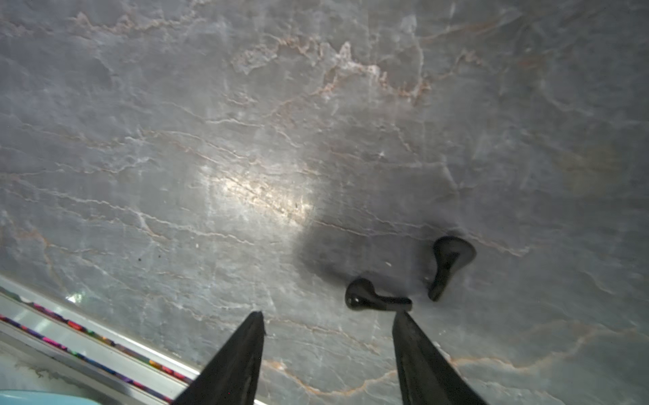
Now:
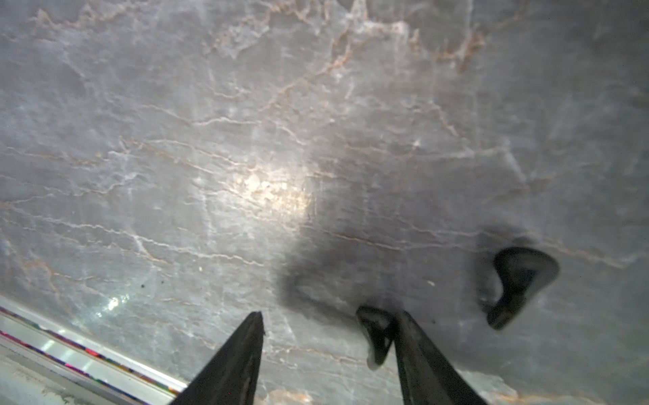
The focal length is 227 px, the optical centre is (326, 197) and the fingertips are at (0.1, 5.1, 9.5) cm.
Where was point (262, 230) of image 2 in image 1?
[255, 214]
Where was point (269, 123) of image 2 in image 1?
[270, 127]
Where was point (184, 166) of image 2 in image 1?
[194, 155]
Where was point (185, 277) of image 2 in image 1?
[181, 252]
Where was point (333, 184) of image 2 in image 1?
[317, 180]
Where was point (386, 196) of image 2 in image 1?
[358, 192]
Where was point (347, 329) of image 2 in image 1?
[320, 302]
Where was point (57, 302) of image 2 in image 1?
[47, 274]
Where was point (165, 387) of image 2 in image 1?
[146, 360]
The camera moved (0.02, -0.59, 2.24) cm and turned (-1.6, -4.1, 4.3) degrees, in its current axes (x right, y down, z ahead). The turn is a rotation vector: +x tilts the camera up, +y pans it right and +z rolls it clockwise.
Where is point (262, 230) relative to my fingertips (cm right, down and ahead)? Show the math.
In image 1: (255, 214)
Lens distortion: small
With the camera's turn undone = (255, 214) rotated by (1.6, 4.1, -4.3) degrees = (274, 212)
Parallax in y = 212 − 230 = -18 px
Pixels from centre = 212 − 197 = 15 px
Depth = (focal length × move down − pixels from centre × move ahead) / parallax = (227 × (-0.59) − 15 × 2.24) / (-18) = (-133.93 − 33.6) / (-18) = -167.53 / (-18) = 9.3 cm
Right of the camera = (x − centre x) × depth / focal length = (262 − 326) × 9.3 / 227 = -2.6 cm
Down from the camera = (y − centre y) × depth / focal length = (230 − 197) × 9.3 / 227 = 1.4 cm
From the fingertips = (right, down, depth) − fingertips = (-2.6, 1.4, 9.3) − (0.1, 5.1, 9.5) = (-2.7, -3.7, -0.2) cm
Is that point where the fingertips would close? no
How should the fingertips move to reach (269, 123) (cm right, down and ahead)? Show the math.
In image 1: (270, 127)
Lens distortion: small
With the camera's turn undone = (270, 127) rotated by (1.6, 4.1, -4.3) degrees = (281, 125)
Parallax in x = 281 − 269 = 12 px
Pixels from centre = 281 − 326 = -45 px
Depth = (focal length × move right − pixels from centre × move ahead) / parallax = (227 × 0.02 − (-45) × 2.24) / 12 = (4.54 − (-100.8)) / 12 = 105.34 / 12 = 8.8 cm
Right of the camera ≈ -2.2 cm
Down from the camera ≈ -2.7 cm
From the fingertips = (right, down, depth) − fingertips = (-2.2, -2.7, 8.8) − (0.1, 5.1, 9.5) = (-2.3, -7.8, -0.7) cm
Is that point where the fingertips would close? no
